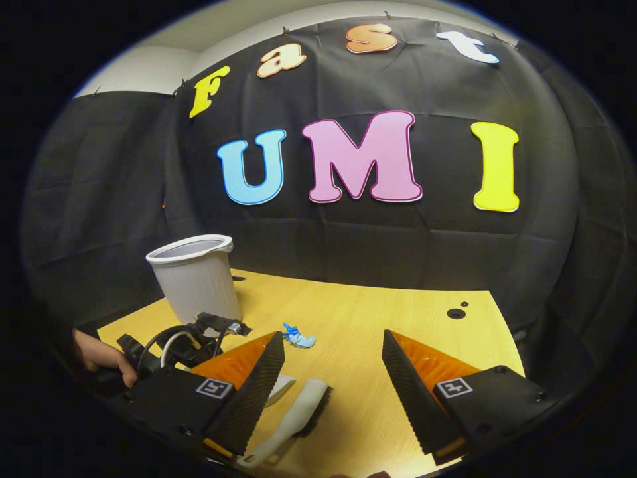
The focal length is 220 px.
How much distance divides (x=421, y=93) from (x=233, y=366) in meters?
0.799

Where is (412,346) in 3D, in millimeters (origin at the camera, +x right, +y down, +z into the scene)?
(60, 78, 111)

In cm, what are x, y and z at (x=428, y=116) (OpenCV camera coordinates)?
(32.9, -43.0, 48.1)

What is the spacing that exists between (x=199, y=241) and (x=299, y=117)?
57.5cm

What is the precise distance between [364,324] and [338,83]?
0.863 metres

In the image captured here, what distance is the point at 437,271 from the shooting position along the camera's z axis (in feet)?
2.066

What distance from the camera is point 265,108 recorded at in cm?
66.2

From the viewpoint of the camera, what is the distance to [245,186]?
2.618 ft

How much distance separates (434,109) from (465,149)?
0.171 metres

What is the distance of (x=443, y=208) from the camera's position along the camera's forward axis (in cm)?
56.2

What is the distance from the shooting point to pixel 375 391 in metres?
0.280

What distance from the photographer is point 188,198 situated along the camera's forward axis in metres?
0.935

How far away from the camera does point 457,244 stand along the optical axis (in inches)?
22.69

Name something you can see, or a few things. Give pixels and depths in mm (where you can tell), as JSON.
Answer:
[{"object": "grey ribbed garbage bin", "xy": [196, 275], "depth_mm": 428}, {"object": "trash", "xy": [298, 337], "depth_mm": 446}, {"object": "broom", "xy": [296, 417]}]

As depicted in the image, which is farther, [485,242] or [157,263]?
[485,242]

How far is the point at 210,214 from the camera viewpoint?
3.005ft

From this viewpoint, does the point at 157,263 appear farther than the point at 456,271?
No
